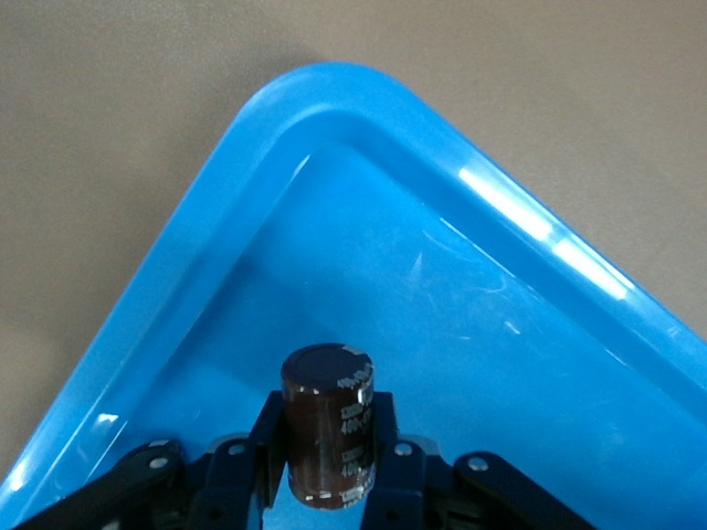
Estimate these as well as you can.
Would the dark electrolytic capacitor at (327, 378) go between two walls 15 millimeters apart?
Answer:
No.
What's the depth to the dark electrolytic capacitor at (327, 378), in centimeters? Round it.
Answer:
Around 13 centimeters.
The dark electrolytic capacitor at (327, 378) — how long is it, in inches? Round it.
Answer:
Around 2 inches.
